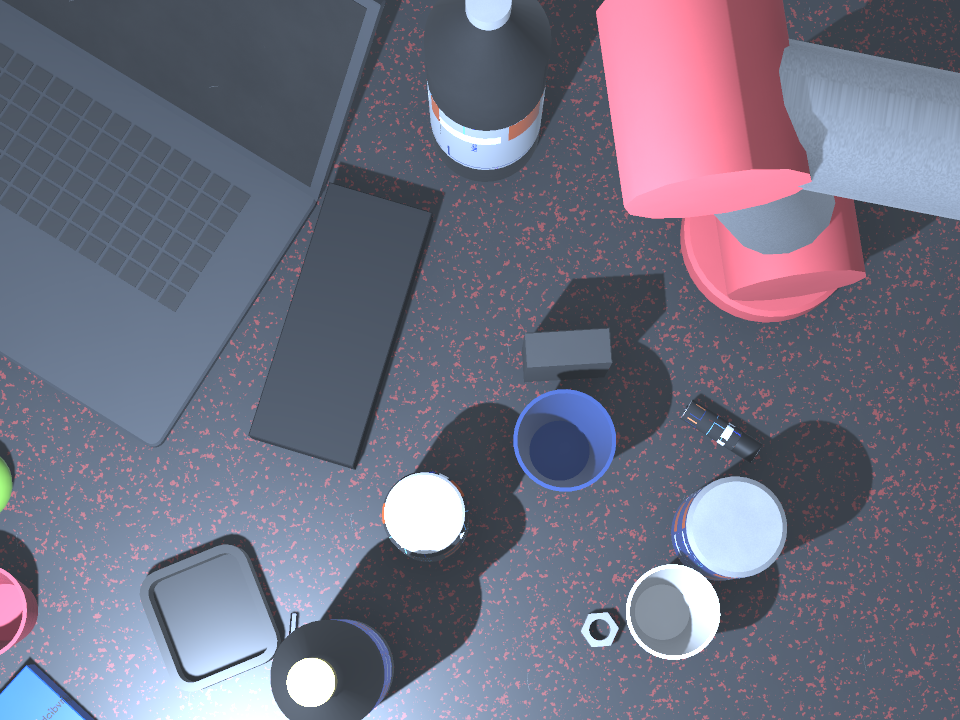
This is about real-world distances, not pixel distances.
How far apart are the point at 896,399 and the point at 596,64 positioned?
0.36 m

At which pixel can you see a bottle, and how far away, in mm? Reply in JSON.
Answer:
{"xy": [331, 671], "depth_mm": 1112}

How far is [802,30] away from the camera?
4.865ft

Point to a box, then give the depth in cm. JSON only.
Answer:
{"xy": [341, 326], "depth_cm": 141.5}

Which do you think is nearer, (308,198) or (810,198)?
(810,198)

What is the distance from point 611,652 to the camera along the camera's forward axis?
141.1 cm

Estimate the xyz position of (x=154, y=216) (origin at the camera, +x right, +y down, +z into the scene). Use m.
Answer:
(-0.261, -0.115, 1.447)

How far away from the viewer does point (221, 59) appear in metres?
1.39

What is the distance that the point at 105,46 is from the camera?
4.731ft

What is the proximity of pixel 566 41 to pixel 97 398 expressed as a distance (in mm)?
477

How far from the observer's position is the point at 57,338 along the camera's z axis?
143.3cm

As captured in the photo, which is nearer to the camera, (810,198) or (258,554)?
(810,198)

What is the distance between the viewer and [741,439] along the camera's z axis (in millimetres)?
1417

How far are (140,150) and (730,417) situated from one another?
0.52 m

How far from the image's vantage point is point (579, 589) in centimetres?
141.8

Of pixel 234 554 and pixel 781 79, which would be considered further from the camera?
pixel 234 554

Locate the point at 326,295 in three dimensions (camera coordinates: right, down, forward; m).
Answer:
(-0.121, -0.051, 1.419)

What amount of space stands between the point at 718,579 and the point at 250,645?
0.37m

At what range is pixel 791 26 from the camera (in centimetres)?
148.3
